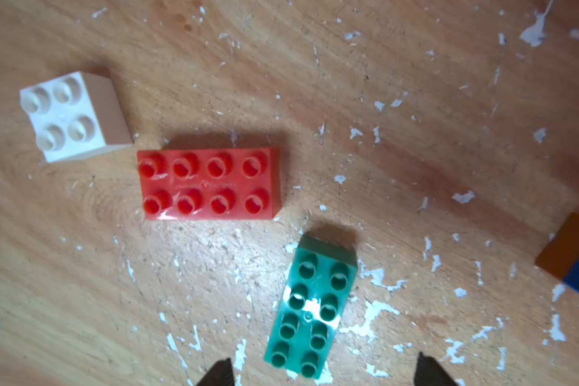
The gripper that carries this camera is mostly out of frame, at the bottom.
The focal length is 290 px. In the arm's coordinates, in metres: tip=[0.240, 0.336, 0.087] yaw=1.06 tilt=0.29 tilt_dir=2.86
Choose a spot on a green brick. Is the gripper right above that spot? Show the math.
Green brick: at (313, 311)
Spot straight below the gripper: (332, 302)
Gap right in the image: about -0.010 m
Gap up in the image: about -0.007 m
Image right, in the arm's axes = (cos(yaw), sin(yaw)) = (cos(1.06), sin(1.06)) = (0.489, 0.872)
Image up, in the arm's axes = (-sin(yaw), cos(yaw)) = (-0.872, 0.489)
Move = gap right * image right + gap up * image up = -0.010 * (0.489, 0.872) + (-0.007) * (-0.872, 0.489) = (0.001, -0.012) m
New position = tip + move = (0.240, 0.336) + (0.001, -0.012) = (0.241, 0.324) m
Length of the move = sqrt(0.001^2 + (-0.012)^2) = 0.012 m
Lined up (within 0.02 m)? 0.012 < 0.02, so yes
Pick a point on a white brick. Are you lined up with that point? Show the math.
White brick: at (73, 115)
Spot straight below the gripper: (332, 302)
Gap right in the image: about -0.121 m
Gap up in the image: about 0.081 m
Image right, in the arm's axes = (cos(yaw), sin(yaw)) = (cos(1.06), sin(1.06)) = (0.489, 0.872)
Image up, in the arm's axes = (-sin(yaw), cos(yaw)) = (-0.872, 0.489)
Move = gap right * image right + gap up * image up = -0.121 * (0.489, 0.872) + 0.081 * (-0.872, 0.489) = (-0.130, -0.066) m
New position = tip + move = (0.240, 0.336) + (-0.130, -0.066) = (0.110, 0.270) m
Length of the move = sqrt((-0.130)^2 + (-0.066)^2) = 0.146 m
Lined up (within 0.02 m)? 0.146 >= 0.02, so no
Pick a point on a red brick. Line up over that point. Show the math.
Red brick: at (210, 185)
Spot straight below the gripper: (332, 302)
Gap right in the image: about -0.059 m
Gap up in the image: about 0.052 m
Image right, in the arm's axes = (cos(yaw), sin(yaw)) = (cos(1.06), sin(1.06)) = (0.489, 0.872)
Image up, in the arm's axes = (-sin(yaw), cos(yaw)) = (-0.872, 0.489)
Move = gap right * image right + gap up * image up = -0.059 * (0.489, 0.872) + 0.052 * (-0.872, 0.489) = (-0.074, -0.026) m
New position = tip + move = (0.240, 0.336) + (-0.074, -0.026) = (0.166, 0.310) m
Length of the move = sqrt((-0.074)^2 + (-0.026)^2) = 0.078 m
Lined up before the move (within 0.02 m)? 0.078 >= 0.02, so no
